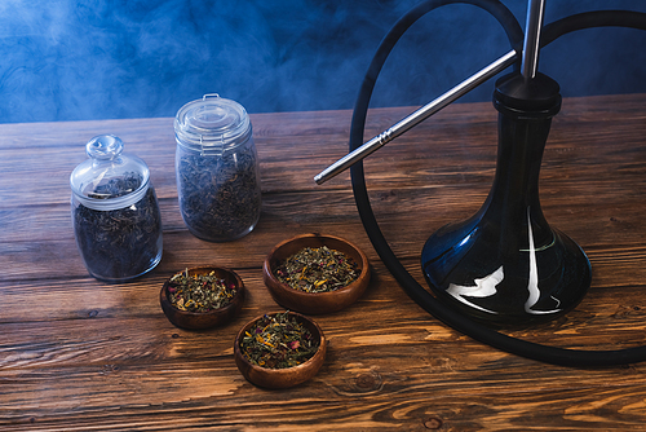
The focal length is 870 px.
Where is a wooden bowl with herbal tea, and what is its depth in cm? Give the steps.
Pixel: (315, 273)
Opposite edges: (262, 273), (368, 273)
Size in the image = 368 - 262 = 106 px
Real size ≈ 11.9 cm
Distance = focal length × real size / size in the image = 870 × 11.9 / 106 = 97.7 cm
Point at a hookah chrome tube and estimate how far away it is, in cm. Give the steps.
Pixel: (417, 118)
Opposite edges: (314, 180), (536, 48)
Size in the image = √((536 - 314)² + (180 - 48)²) = 258 px
Real size ≈ 26.8 cm
Distance = focal length × real size / size in the image = 870 × 26.8 / 258 = 90.4 cm
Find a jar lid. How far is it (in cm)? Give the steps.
Pixel: (109, 176)
Opposite edges: (76, 167), (147, 186)
Size in the image = √((147 - 76)² + (186 - 167)²) = 73 px
Real size ≈ 8.2 cm
Distance = focal length × real size / size in the image = 870 × 8.2 / 73 = 97.7 cm
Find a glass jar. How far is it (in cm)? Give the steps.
Pixel: (115, 212)
Opposite edges: (102, 136), (125, 280)
Size in the image = √((125 - 102)² + (280 - 136)²) = 146 px
Real size ≈ 16.3 cm
Distance = focal length × real size / size in the image = 870 × 16.3 / 146 = 97.1 cm
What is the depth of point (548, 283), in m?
0.935
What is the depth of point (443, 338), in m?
0.926
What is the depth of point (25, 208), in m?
1.142
